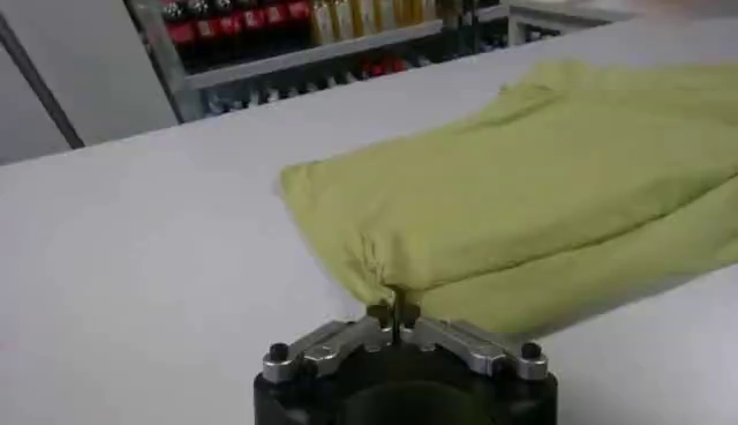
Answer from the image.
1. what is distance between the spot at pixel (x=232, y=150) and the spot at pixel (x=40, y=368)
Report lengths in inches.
12.3
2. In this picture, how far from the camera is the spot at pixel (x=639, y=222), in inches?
11.0
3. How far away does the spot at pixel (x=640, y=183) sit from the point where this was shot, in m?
0.303
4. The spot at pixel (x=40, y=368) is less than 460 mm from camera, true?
yep
